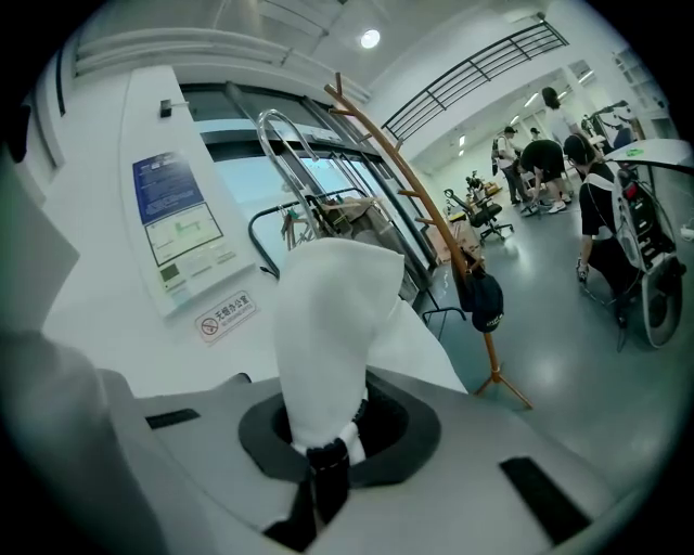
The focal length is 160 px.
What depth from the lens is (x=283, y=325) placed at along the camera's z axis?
0.066 meters

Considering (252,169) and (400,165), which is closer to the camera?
(400,165)

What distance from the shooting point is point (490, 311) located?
18.08 inches

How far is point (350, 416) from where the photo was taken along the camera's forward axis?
0.071 metres

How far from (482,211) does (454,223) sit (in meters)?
0.878

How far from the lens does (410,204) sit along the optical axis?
323.3 cm

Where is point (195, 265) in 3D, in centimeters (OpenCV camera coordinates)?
(-57.9, -6.1, 49.2)

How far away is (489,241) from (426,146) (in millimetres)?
2848

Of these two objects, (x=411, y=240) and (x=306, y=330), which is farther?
(x=411, y=240)

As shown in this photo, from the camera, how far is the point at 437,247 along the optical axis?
8.797 ft

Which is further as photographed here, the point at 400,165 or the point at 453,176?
the point at 453,176

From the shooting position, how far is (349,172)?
1963 mm

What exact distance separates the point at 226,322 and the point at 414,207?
385.8cm

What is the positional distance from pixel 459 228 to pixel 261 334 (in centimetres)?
304.1

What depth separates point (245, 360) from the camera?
548 millimetres

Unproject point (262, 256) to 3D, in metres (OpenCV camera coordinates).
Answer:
(-0.380, -0.111, 0.687)

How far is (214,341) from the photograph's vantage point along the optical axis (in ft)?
1.628

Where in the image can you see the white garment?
(325,324)
